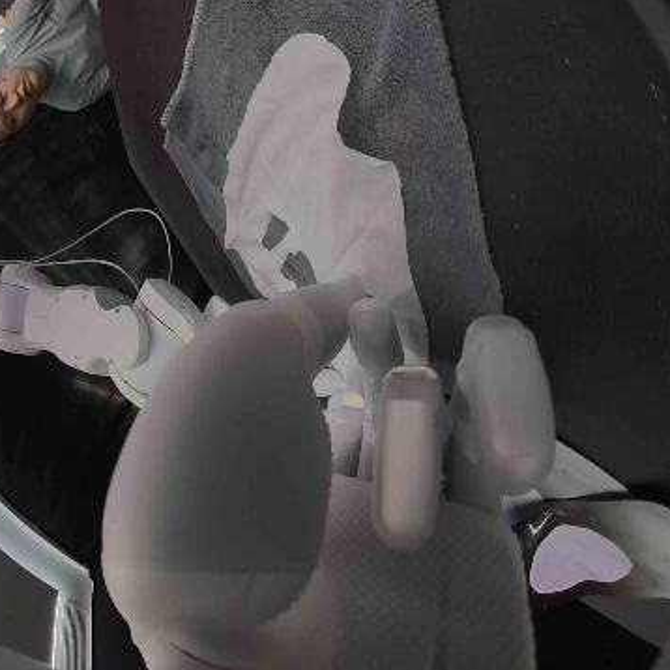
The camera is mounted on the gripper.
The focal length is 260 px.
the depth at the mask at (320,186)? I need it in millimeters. Roughly 125 millimeters from the viewpoint.
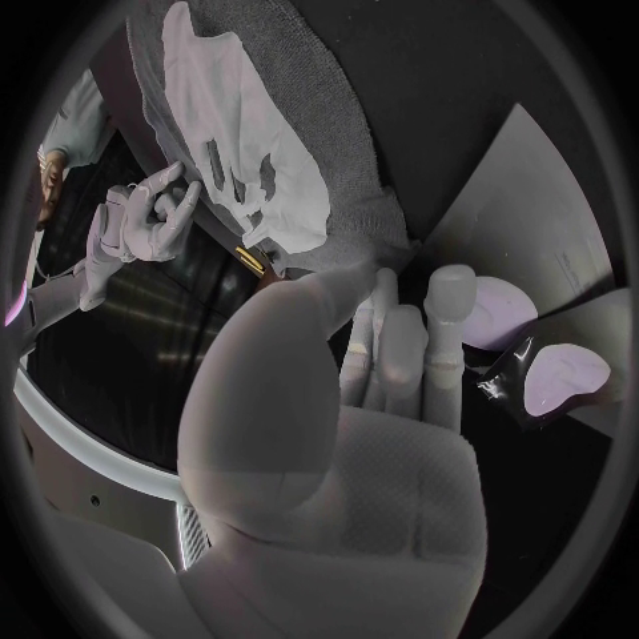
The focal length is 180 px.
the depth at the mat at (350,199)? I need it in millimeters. Roughly 99 millimeters from the viewpoint.
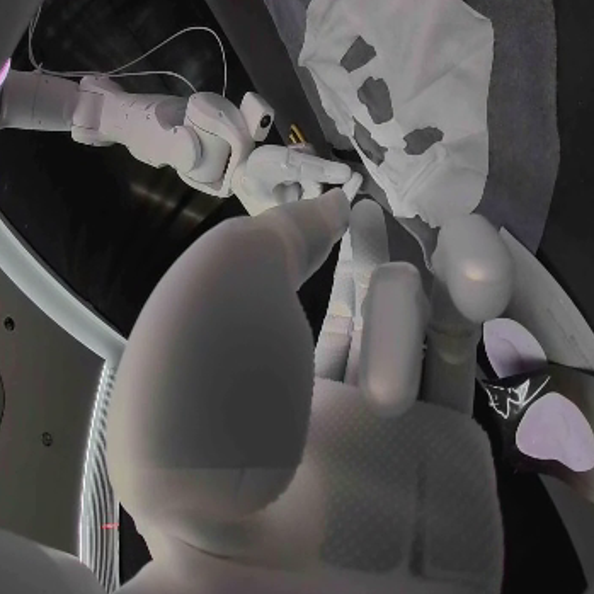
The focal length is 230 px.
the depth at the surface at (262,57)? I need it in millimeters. Roughly 355 millimeters from the viewpoint.
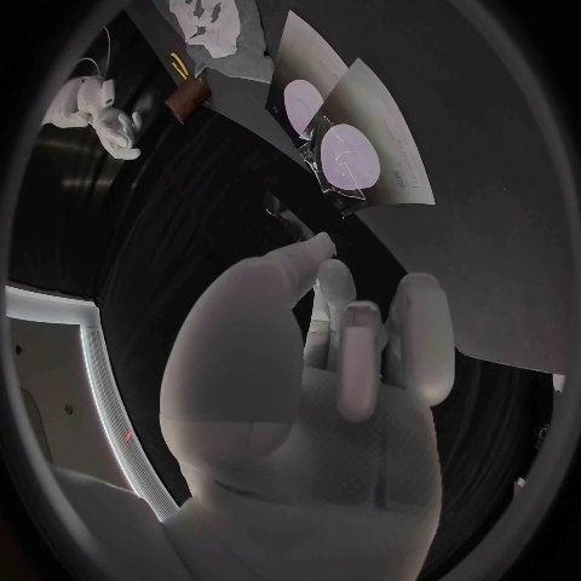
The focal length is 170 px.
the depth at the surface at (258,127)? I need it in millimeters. Roughly 302 millimeters from the viewpoint.
